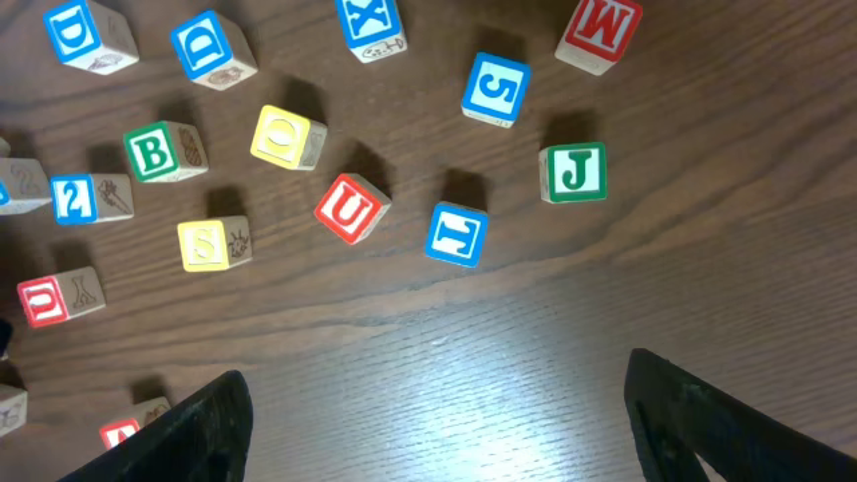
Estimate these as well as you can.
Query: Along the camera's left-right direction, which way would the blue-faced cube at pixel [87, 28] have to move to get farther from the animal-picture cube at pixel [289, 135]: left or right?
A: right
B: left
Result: B
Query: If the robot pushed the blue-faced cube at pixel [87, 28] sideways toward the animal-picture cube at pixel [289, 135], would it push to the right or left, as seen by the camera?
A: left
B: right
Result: B
